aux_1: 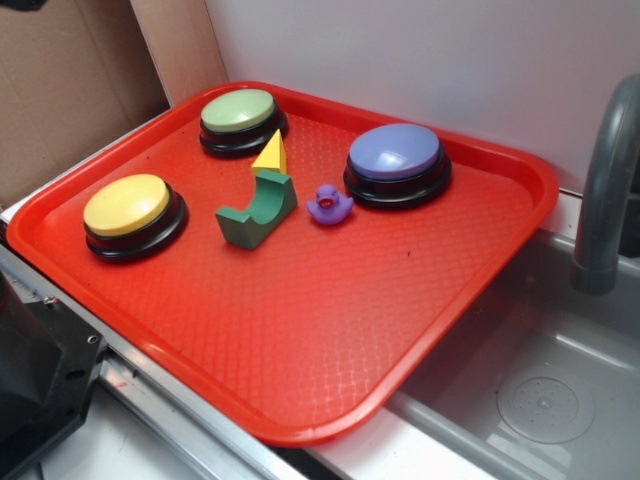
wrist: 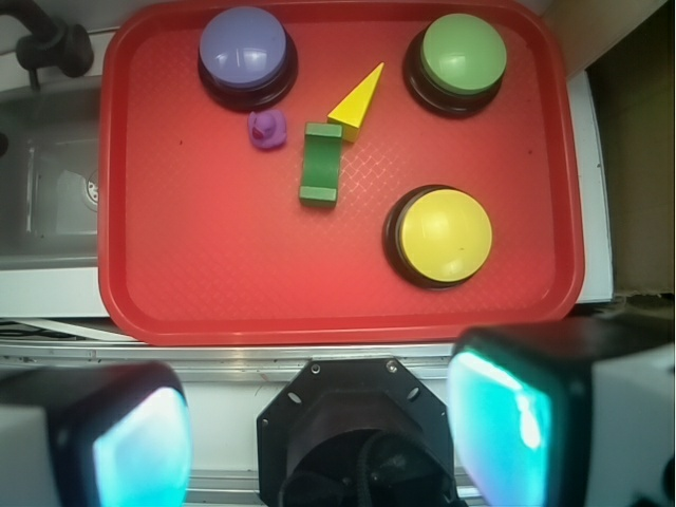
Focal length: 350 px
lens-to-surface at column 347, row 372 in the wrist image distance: 27.8 centimetres
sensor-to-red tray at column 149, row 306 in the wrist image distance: 30.1 centimetres
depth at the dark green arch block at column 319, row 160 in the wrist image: 28.3 centimetres
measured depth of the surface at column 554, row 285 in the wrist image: 30.3 centimetres
